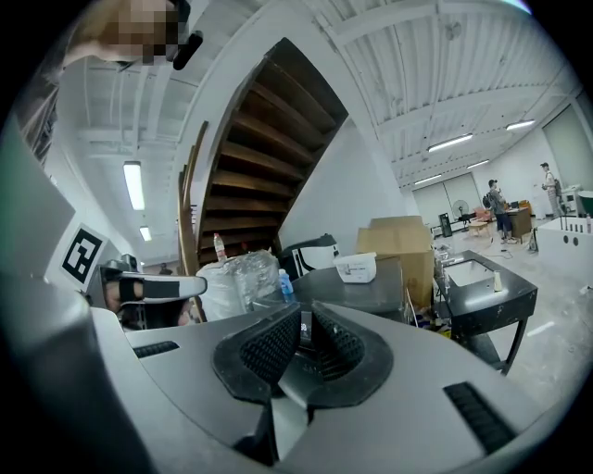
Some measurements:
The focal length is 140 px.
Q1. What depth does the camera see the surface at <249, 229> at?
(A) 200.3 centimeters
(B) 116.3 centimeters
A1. A

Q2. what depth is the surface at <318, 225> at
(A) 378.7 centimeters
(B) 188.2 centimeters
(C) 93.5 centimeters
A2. B

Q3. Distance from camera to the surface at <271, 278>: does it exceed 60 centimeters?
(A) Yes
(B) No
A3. A

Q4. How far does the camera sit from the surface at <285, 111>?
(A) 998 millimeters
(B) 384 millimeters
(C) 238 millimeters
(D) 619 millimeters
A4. A

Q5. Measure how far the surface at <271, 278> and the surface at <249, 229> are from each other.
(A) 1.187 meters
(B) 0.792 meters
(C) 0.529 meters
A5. A

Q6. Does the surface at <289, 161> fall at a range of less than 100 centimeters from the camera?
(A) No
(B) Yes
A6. A

